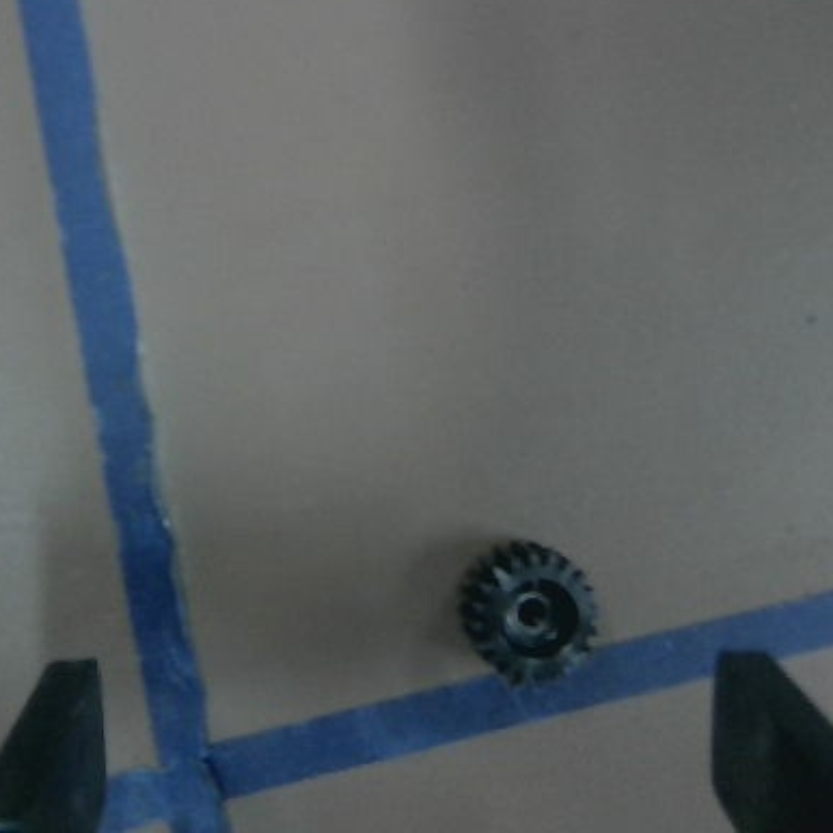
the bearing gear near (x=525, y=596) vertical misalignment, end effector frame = Up 9 millimeters.
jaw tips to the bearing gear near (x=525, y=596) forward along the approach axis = 11 millimeters.
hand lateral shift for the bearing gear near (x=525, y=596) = Right 22 millimeters.
